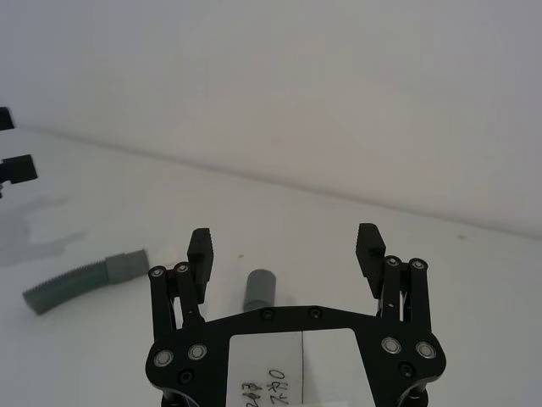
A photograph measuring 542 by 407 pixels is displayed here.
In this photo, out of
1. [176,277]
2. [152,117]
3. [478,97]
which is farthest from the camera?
[152,117]

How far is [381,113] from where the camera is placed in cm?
40.1

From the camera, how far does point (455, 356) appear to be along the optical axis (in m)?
0.289

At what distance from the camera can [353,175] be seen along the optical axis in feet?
1.511

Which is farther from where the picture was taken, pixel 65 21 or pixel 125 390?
pixel 65 21

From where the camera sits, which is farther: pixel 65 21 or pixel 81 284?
pixel 65 21

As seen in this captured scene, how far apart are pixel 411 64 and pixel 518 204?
22.7 centimetres

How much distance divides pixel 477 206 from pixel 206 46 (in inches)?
15.97

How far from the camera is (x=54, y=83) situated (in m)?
0.537

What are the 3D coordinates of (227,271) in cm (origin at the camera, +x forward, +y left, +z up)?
(35.0, 4.8, -7.2)

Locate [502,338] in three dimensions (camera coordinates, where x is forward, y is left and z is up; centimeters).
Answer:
(30.7, -21.4, -12.6)

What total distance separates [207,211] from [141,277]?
0.412 feet

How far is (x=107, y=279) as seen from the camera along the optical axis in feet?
1.050

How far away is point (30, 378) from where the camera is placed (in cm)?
25.1

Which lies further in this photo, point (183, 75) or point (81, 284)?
point (183, 75)

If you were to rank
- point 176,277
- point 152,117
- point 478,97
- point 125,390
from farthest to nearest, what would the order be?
point 152,117 → point 478,97 → point 125,390 → point 176,277

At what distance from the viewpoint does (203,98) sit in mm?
466

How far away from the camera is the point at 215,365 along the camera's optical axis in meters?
0.099

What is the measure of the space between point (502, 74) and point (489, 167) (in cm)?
11.0

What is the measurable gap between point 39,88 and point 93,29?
17.7cm

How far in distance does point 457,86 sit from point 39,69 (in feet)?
1.994

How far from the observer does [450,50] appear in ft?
1.126

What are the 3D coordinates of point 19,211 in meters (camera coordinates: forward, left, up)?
(0.414, 0.319, -0.010)
